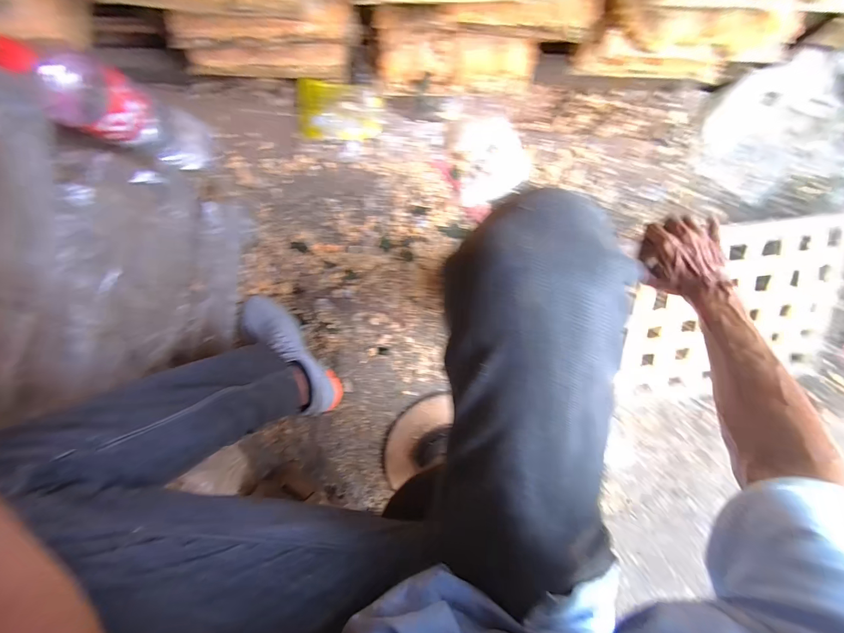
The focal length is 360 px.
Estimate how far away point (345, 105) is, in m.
0.619
